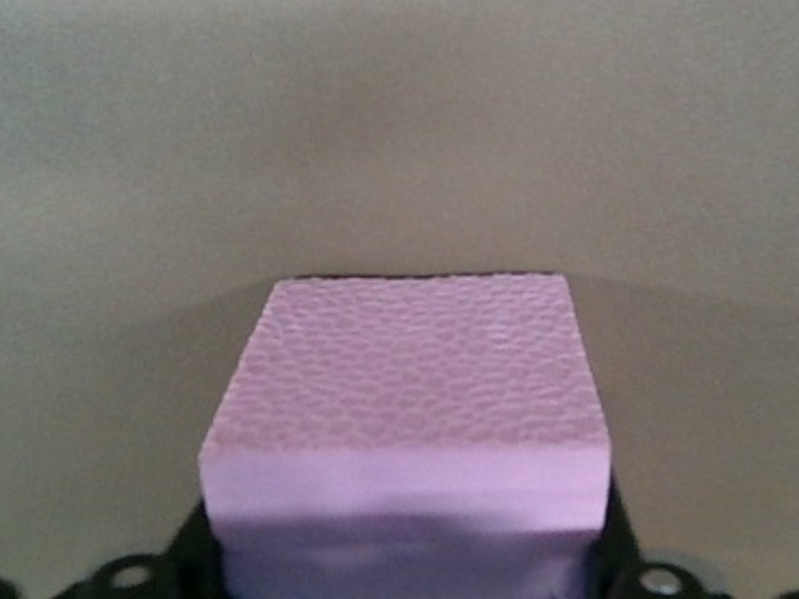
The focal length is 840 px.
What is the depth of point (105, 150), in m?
0.17
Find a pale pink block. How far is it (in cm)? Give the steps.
Position in the image: (404, 459)
Endpoints: (205, 498), (604, 498)
Apparent size = 604 - 205 = 399 px
Real size ~ 5.9 cm
Distance = focal length * real size / apparent size = 840 * 5.9 / 399 = 12.4 cm
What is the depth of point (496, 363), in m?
0.14
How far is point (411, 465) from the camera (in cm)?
12.1
